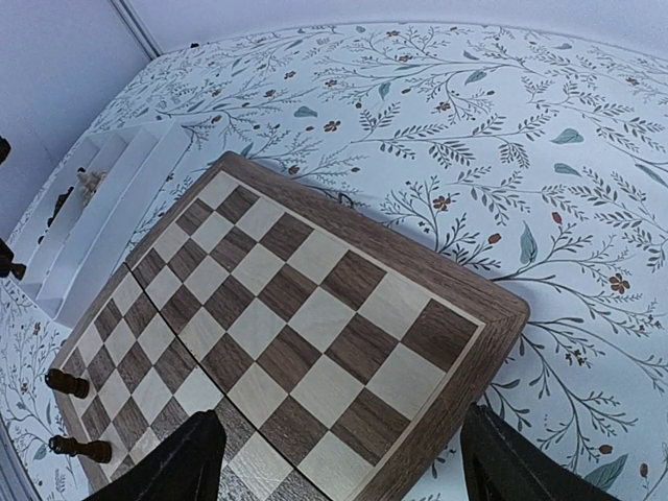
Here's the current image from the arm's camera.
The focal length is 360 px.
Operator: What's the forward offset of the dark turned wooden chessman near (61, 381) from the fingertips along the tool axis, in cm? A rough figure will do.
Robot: ~8 cm.
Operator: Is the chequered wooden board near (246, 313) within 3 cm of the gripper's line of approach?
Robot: Nope.
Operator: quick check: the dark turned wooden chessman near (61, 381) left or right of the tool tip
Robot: Left.
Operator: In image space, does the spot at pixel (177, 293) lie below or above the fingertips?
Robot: Above.
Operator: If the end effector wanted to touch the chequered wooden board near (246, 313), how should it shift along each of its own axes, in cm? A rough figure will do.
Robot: Left by 6 cm, down by 4 cm and forward by 12 cm.
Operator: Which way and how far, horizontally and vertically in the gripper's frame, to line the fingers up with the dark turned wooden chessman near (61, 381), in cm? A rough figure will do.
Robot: Left by 21 cm and down by 9 cm.
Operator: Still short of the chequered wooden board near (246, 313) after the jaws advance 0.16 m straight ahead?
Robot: Nope.
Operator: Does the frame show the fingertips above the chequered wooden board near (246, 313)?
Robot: Nope.
